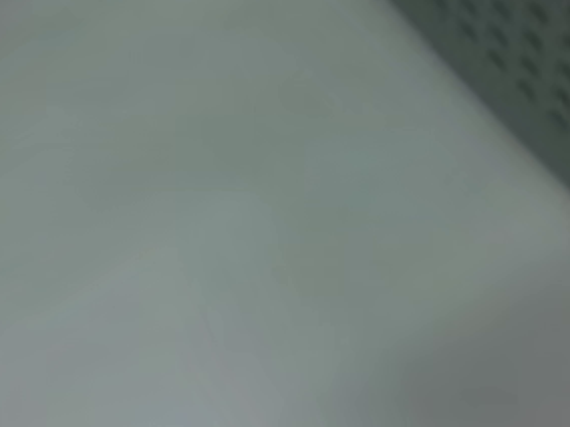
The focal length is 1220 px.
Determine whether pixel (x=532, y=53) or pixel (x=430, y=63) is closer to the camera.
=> pixel (x=532, y=53)
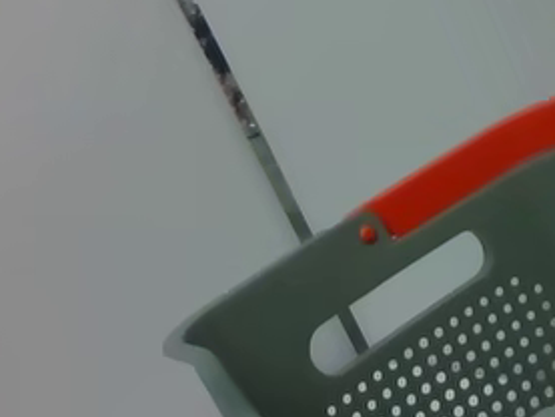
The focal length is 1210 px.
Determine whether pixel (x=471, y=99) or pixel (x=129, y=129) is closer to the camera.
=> pixel (x=471, y=99)
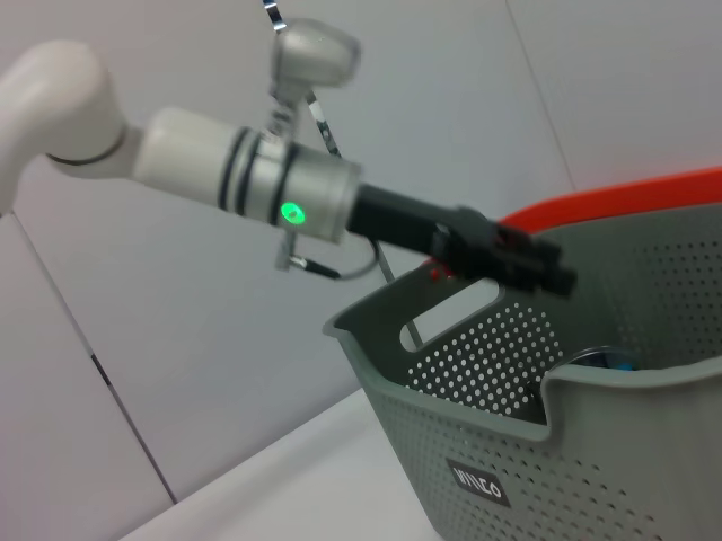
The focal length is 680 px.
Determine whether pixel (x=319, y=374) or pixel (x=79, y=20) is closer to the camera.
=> pixel (x=79, y=20)
